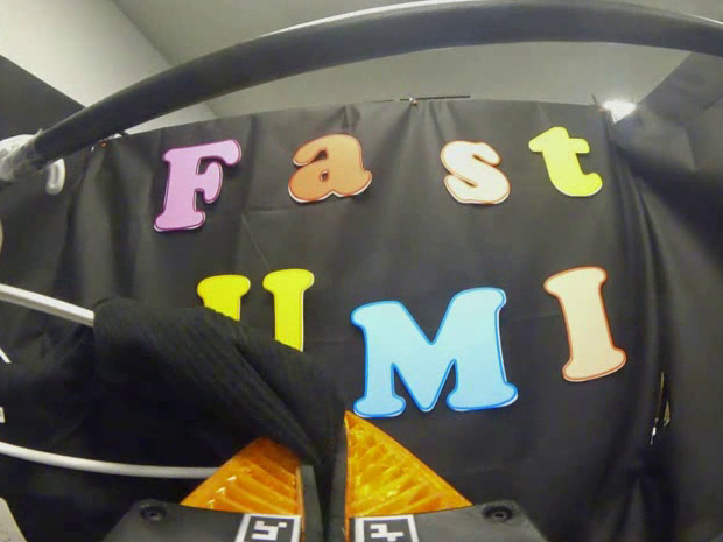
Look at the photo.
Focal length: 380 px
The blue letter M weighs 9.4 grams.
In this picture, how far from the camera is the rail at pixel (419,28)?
86 mm
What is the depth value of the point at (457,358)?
774 mm
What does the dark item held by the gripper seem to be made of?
It seems to be made of ribbed fabric.
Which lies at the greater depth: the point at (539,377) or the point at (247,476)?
the point at (539,377)
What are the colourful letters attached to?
A black fabric backdrop
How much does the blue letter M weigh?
The blue letter M weighs 9.4 grams.
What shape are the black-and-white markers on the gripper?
Square
